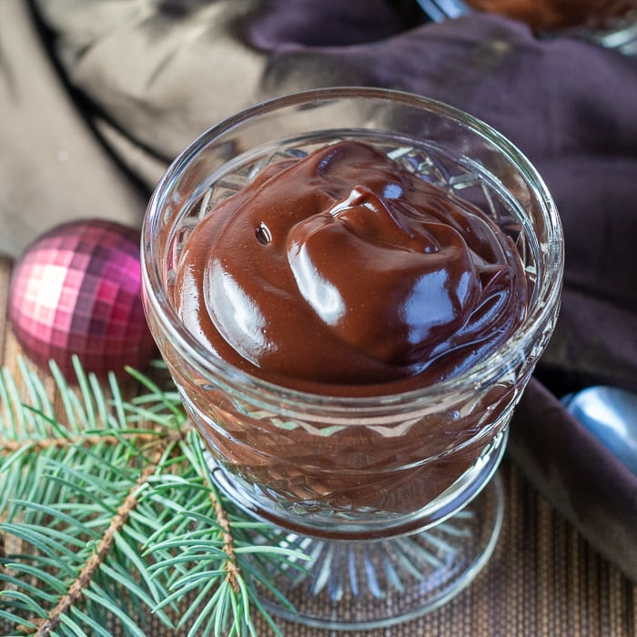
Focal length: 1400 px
Input: How long is the glass pedestal base at its longest point?
A. 9mm B. 62mm C. 17mm D. 33mm
Output: B
Input: i wonder if the swirl of pudding at pixel column 348, row 278 is wider than 30mm
A. No B. Yes
Output: B
Input: narrower than 70mm, the round christmas ornament at pixel column 81, row 298?
A. No B. Yes
Output: B
Input: How wide does the hand have to open to take the glass rim at pixel column 327, row 399?
A. 135mm B. 86mm
Output: B
